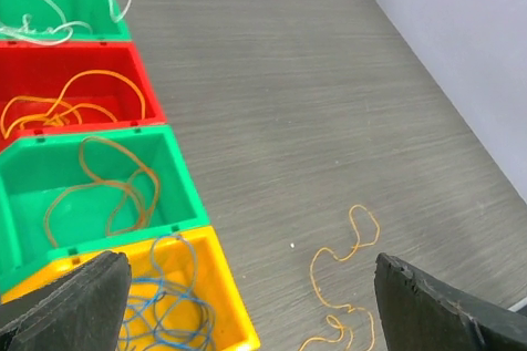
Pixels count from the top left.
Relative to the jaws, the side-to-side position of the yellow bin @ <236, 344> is 0.7 inches to the left.
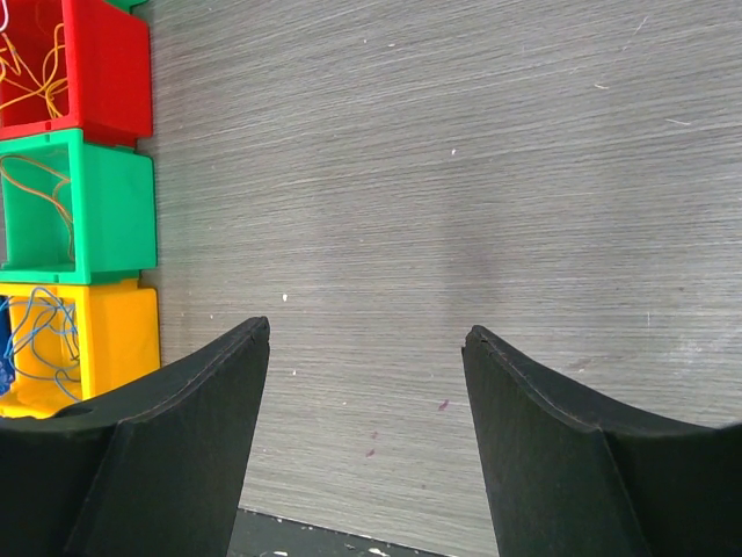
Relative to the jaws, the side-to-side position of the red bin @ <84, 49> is 8.8 inches to the left.
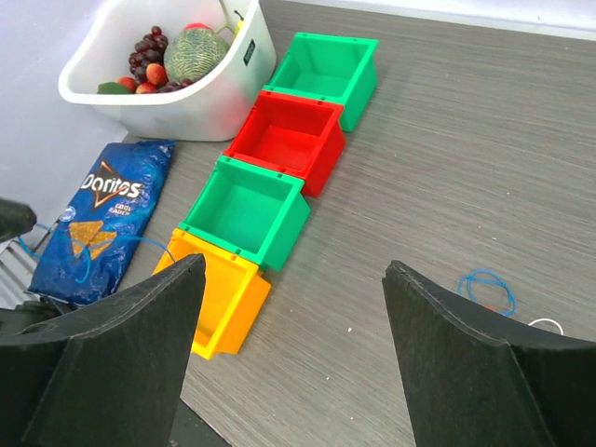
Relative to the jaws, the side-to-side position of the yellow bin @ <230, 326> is 3.1 inches to the left.
